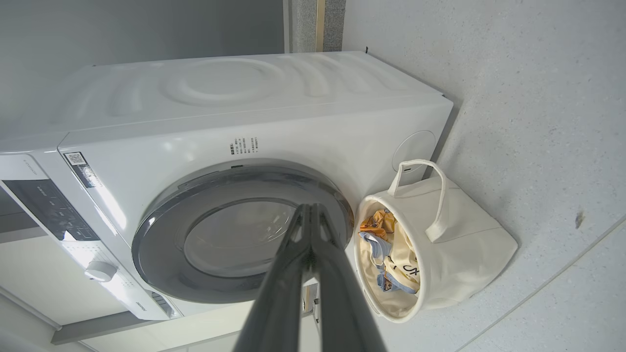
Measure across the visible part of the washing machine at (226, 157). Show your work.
True size ≈ 65.1 cm
Endpoints: (219, 57), (237, 302)
Size in the image = sqrt((237 - 219)^2 + (302 - 57)^2) = 246 px
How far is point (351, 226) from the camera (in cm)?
57.5
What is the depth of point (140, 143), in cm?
36.8
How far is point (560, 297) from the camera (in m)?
0.37
